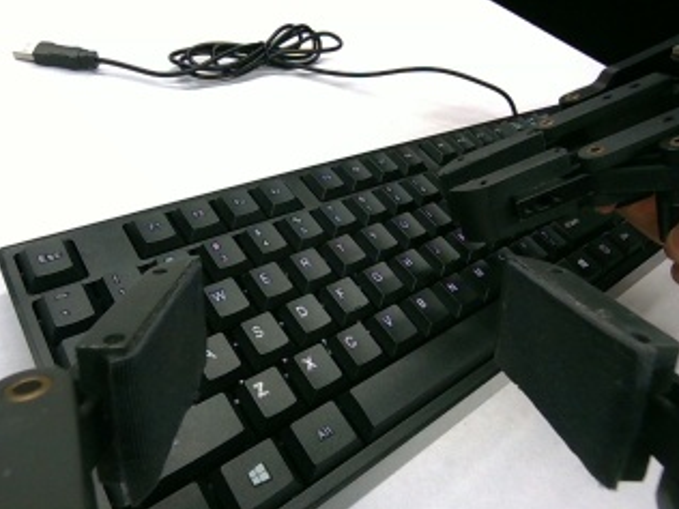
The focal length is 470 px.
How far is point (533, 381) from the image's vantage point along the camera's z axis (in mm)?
89

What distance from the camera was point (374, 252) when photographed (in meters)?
0.203

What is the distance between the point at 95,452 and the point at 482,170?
0.541 ft

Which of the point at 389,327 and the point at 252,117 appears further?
the point at 252,117

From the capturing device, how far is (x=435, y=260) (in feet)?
0.690

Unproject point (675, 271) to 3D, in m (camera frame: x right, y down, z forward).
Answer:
(0.147, 0.008, 0.211)

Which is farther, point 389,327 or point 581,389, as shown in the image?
point 389,327

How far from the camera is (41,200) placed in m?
0.199

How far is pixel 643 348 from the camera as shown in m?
0.065

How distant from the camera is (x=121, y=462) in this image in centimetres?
6.8

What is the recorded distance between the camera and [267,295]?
17.1 centimetres

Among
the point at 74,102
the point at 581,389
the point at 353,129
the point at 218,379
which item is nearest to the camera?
the point at 581,389

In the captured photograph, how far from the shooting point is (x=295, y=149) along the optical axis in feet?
0.900

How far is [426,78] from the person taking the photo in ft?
1.271

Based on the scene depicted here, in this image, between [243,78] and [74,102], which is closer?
[74,102]

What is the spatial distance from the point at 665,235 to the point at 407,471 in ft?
0.413

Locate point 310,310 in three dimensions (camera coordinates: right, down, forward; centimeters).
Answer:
(-1.1, 2.1, 17.2)

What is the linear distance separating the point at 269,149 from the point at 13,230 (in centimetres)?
13.5

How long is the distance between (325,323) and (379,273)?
1.41 inches

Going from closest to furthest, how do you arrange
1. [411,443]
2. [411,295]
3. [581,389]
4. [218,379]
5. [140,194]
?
[581,389] → [218,379] → [411,443] → [411,295] → [140,194]

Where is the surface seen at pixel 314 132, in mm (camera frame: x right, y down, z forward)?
(-16, -77, 293)

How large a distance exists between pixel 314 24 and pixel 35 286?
34.2 cm

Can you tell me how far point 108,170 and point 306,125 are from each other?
0.406 feet
